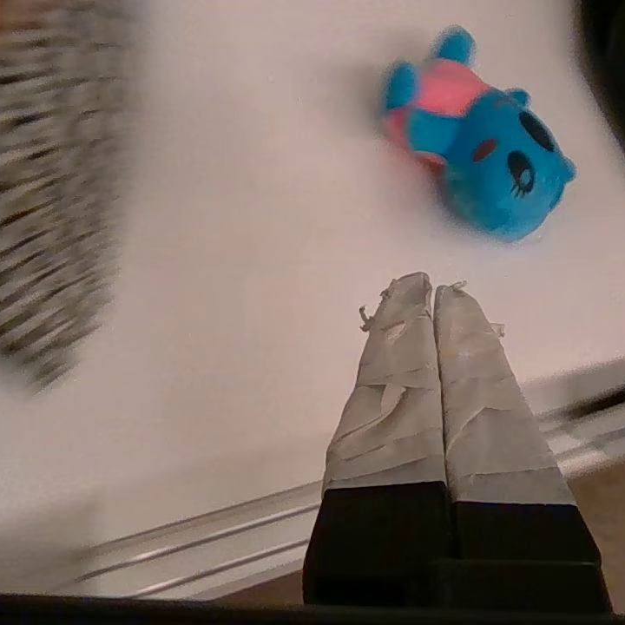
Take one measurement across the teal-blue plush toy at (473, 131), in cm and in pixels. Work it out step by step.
True span: about 15.7 cm
Edges: (418, 67), (546, 216)
Span in the image = sqrt((546 - 418)^2 + (216 - 67)^2) = 196 px
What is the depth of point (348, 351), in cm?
39.2
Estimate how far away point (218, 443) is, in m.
0.346
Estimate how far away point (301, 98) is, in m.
0.469
